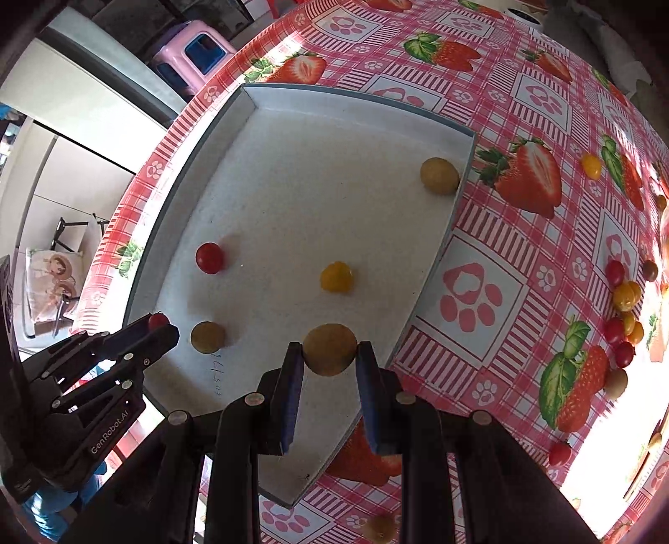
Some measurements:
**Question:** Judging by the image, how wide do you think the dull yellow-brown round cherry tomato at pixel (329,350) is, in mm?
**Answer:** Around 24 mm, I'd say.

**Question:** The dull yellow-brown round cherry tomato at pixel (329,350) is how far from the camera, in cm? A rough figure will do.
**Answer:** Around 11 cm.

